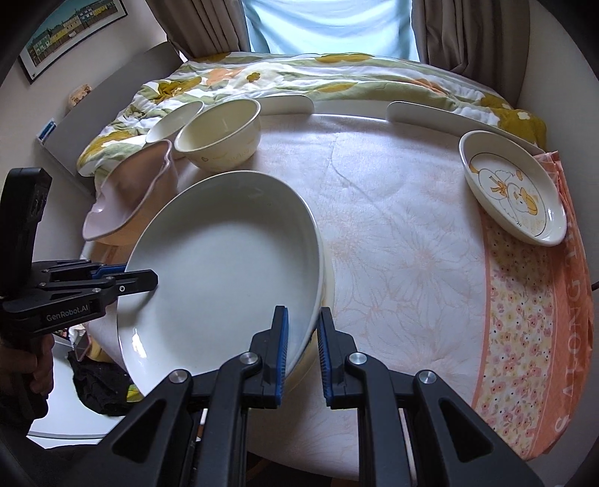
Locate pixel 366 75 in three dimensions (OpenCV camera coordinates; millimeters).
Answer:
(258, -705, 663)

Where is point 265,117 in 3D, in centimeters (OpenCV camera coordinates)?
(-5.3, -20.9, 30.0)

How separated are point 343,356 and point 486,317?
155 mm

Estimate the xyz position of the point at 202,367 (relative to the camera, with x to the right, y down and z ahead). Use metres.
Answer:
(-0.068, 0.078, 0.136)

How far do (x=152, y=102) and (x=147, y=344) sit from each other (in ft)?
3.971

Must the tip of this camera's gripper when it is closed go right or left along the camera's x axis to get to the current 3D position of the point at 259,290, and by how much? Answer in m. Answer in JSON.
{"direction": "left", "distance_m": 0.029}

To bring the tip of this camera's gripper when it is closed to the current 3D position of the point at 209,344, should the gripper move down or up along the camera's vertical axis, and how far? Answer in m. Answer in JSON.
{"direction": "down", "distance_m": 0.027}

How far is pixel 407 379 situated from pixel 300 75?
3.373ft

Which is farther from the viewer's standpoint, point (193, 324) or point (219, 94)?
point (219, 94)

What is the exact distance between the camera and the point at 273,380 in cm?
7.0

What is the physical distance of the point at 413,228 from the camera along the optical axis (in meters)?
0.188

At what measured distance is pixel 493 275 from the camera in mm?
154

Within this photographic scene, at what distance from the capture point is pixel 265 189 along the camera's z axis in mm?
156

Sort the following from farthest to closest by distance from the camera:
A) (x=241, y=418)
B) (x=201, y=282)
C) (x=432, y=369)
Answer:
(x=201, y=282), (x=432, y=369), (x=241, y=418)

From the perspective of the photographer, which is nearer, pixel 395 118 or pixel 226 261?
pixel 226 261

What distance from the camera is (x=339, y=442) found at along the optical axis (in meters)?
0.123

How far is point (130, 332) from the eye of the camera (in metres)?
0.138

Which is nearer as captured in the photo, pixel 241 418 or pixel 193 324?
pixel 241 418

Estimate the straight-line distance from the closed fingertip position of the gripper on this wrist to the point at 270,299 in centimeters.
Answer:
2.9

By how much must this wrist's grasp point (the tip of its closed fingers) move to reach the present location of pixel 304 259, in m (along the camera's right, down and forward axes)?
(0.002, -0.034, 0.016)

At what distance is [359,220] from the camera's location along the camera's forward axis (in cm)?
20.0

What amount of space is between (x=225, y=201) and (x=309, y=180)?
97 mm

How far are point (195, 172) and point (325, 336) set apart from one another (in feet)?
0.929

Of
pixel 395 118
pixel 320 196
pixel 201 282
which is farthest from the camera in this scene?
pixel 395 118

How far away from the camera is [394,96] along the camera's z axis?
0.475 metres

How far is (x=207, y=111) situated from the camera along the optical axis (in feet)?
0.812
